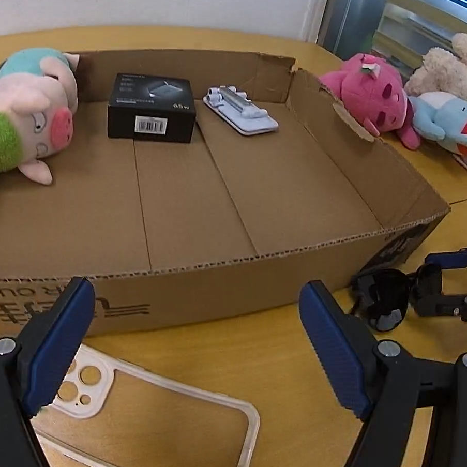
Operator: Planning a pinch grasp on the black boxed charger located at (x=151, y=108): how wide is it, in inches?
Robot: 3.8 inches.
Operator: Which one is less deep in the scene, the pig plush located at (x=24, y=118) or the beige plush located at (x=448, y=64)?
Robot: The pig plush.
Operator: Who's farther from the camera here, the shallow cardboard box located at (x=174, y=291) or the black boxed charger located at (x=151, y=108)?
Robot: The black boxed charger.
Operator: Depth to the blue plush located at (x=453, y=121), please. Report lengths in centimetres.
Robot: 39.3 centimetres.
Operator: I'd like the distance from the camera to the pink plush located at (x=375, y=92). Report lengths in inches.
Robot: 17.1 inches.
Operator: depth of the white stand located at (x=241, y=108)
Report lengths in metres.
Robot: 0.404 metres.
